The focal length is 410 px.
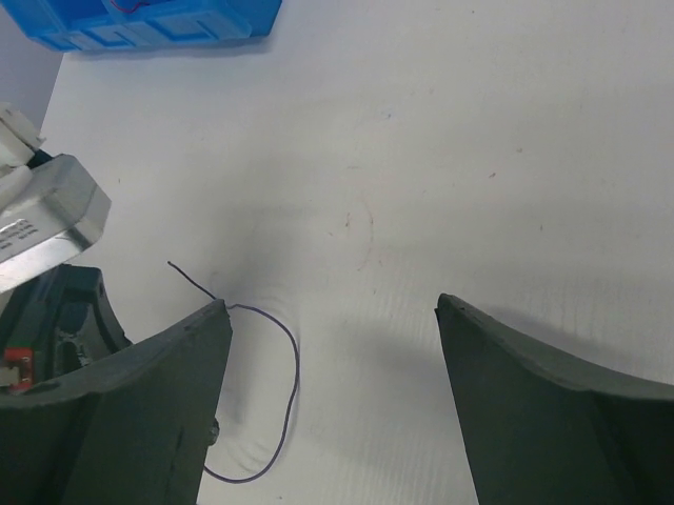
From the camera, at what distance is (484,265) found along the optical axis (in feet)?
0.644

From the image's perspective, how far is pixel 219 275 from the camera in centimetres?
30.4

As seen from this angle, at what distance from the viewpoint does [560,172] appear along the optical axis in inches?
7.33

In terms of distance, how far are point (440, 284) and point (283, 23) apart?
25.3 cm

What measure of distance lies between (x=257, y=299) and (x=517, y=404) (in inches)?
8.34

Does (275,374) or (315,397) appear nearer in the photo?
(315,397)

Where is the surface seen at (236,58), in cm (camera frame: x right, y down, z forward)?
(-8.9, -17.4, 35.5)

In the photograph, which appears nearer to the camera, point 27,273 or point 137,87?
point 27,273

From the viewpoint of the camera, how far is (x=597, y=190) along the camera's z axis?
6.94 inches

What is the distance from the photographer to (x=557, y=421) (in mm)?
71

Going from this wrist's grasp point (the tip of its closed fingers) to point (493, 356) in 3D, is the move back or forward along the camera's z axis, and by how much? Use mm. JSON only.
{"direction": "back", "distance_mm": 50}

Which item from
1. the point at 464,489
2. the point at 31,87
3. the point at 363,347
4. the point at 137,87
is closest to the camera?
the point at 464,489

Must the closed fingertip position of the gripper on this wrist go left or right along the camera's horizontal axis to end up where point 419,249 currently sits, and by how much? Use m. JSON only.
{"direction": "right", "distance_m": 0.044}

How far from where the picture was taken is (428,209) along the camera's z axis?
0.722 ft

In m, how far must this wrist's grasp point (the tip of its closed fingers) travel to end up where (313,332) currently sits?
0.100

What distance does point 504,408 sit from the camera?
93mm

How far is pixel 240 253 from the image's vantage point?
0.971ft

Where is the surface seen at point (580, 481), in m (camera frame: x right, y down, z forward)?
(0.040, 0.037, 0.067)

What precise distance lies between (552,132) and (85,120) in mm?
549

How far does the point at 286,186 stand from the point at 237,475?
18.9 centimetres

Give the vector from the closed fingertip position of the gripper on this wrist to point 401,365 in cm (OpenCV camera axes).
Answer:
(3.4, 3.7, 5.9)

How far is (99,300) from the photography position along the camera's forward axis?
18.4cm

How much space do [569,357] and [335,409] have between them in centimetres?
15.7

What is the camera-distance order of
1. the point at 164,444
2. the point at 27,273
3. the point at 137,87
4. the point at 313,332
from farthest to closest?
the point at 137,87 > the point at 313,332 > the point at 27,273 > the point at 164,444

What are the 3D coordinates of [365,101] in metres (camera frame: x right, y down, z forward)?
(0.018, -0.100, 0.261)

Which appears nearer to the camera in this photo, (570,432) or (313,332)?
(570,432)

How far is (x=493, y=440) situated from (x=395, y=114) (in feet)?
0.643
